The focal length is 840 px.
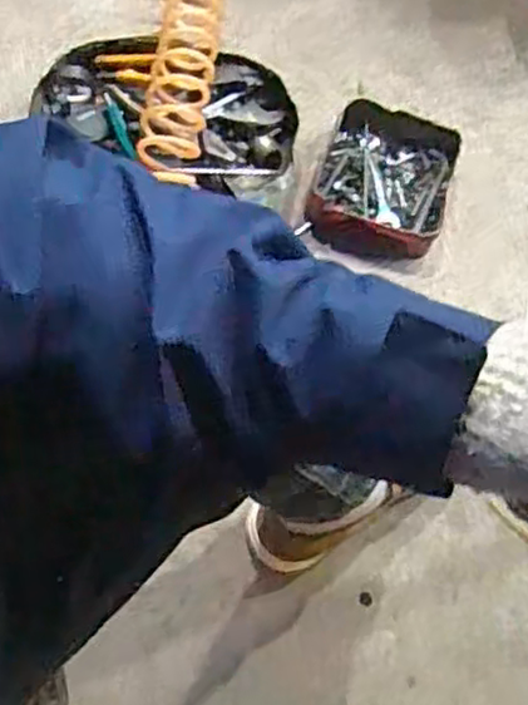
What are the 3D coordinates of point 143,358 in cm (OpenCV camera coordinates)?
(-5.2, 0.2, 35.7)

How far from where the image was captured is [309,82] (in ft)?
3.426

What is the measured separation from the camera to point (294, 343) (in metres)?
0.315

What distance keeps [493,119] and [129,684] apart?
2.583 feet

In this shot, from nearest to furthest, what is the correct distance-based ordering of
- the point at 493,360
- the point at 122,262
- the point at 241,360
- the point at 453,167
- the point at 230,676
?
the point at 493,360
the point at 241,360
the point at 122,262
the point at 230,676
the point at 453,167

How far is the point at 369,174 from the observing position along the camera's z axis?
3.305 feet

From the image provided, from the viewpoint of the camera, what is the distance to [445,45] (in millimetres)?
1109

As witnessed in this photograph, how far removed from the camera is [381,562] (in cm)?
88.1

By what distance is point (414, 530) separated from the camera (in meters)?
0.897

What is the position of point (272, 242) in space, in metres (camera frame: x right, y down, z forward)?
(0.003, -0.045, 0.346)

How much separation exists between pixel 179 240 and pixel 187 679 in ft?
2.014

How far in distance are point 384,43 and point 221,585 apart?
70.6cm

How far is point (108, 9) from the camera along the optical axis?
1089mm

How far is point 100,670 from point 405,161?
0.665 meters

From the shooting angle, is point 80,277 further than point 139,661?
No

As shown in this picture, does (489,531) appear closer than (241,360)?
No

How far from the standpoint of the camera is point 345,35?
1.085 m

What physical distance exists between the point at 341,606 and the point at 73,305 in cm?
60.8

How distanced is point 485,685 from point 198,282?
26.54 inches

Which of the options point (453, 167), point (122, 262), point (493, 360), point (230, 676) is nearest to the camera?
point (493, 360)

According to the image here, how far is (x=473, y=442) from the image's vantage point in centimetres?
28.7

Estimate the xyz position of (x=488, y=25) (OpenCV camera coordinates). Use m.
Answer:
(0.293, -0.429, 1.125)

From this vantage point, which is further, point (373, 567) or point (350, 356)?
point (373, 567)
